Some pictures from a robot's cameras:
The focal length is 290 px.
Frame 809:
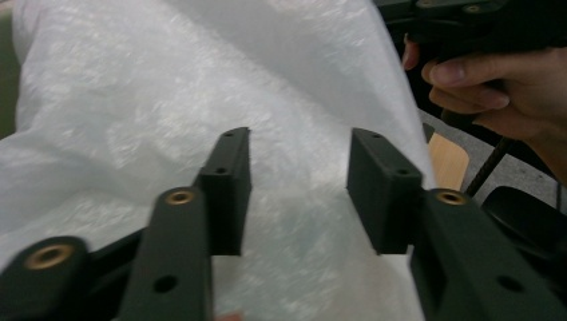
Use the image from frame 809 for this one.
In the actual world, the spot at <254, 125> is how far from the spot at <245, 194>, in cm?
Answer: Approximately 6.5 cm.
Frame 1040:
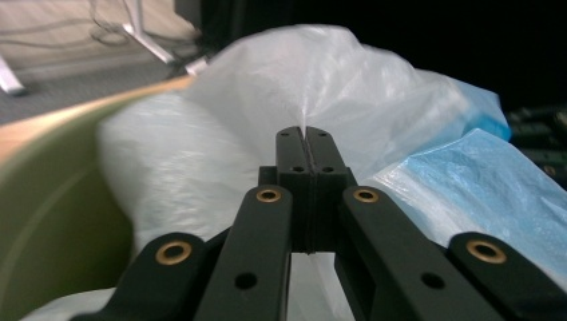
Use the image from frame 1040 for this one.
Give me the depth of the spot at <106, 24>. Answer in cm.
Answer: Approximately 187.4 cm.
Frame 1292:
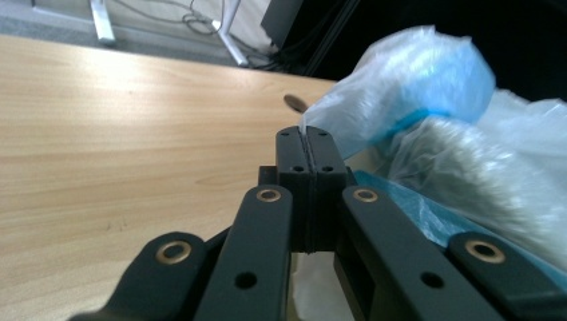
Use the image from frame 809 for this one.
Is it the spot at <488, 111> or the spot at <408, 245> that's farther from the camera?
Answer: The spot at <488, 111>.
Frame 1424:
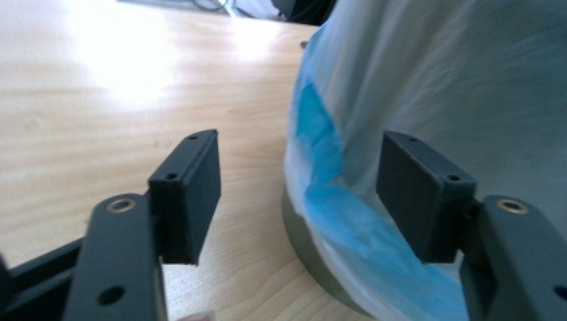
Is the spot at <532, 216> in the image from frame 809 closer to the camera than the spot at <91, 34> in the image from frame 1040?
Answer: Yes.
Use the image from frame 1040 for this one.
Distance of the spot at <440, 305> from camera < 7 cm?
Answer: Yes.
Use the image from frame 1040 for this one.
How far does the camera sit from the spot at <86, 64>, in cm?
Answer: Approximately 155.3 cm.
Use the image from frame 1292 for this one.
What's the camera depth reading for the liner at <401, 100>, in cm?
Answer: Approximately 13.6 cm.
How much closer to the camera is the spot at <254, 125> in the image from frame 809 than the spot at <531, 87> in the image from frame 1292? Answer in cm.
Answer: 88.6 cm.
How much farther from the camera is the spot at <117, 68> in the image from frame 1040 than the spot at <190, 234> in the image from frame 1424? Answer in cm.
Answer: 151.9 cm.
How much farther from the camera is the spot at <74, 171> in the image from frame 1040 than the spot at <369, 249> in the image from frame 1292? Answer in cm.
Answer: 9.9 cm.
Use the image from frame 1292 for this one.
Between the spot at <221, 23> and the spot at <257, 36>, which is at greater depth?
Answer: The spot at <257, 36>.
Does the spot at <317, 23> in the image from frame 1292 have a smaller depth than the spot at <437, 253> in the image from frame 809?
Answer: No.
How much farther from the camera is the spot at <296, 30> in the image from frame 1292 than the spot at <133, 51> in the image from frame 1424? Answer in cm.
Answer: 146.6 cm.
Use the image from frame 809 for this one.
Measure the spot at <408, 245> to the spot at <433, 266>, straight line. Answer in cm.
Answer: Approximately 1.4 cm.
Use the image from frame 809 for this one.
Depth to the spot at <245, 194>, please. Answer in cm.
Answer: Approximately 9.7 cm.
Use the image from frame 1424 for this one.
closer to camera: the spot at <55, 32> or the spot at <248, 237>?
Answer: The spot at <248, 237>.
